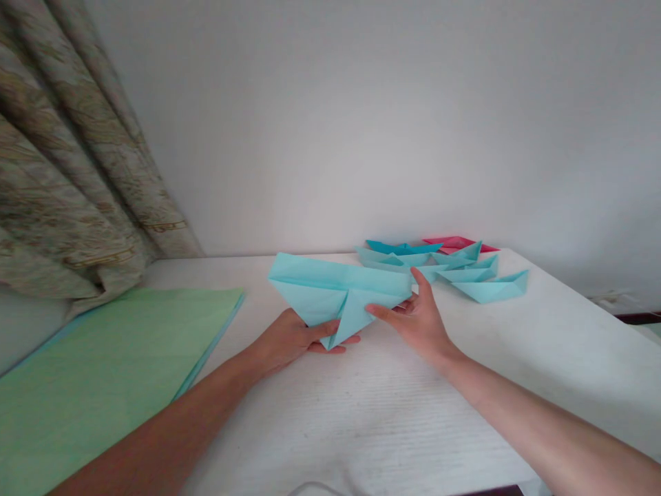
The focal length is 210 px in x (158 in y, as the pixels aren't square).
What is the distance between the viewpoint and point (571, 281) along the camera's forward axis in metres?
0.808

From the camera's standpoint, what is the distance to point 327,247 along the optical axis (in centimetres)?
67.8

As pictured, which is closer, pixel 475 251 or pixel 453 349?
pixel 453 349

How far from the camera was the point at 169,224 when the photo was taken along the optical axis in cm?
45.9

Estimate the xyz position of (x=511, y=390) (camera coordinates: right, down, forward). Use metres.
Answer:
(0.190, 0.198, 0.209)

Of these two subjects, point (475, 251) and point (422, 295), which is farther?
point (475, 251)

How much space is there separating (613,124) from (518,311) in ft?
3.432

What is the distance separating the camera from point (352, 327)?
0.289 m

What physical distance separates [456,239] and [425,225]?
0.462 feet

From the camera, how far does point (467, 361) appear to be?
0.231 meters

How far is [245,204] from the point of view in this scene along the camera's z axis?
0.714 m

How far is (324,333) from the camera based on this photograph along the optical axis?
0.281 meters

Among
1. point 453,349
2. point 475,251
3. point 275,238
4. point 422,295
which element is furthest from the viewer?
point 275,238

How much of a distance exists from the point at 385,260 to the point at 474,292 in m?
0.186

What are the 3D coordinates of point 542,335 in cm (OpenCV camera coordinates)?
(33.2, 18.1, 30.2)

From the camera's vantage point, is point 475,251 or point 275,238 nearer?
point 475,251

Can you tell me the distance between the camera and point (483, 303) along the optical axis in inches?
14.49

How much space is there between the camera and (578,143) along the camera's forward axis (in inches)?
25.09

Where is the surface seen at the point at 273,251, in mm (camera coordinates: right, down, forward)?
(-178, 14, 714)

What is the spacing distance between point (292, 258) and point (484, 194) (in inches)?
28.02

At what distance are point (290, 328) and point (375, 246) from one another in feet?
1.086

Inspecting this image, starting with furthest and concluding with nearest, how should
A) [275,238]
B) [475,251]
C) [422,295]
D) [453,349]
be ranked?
[275,238], [475,251], [422,295], [453,349]

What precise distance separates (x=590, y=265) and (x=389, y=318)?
1169mm
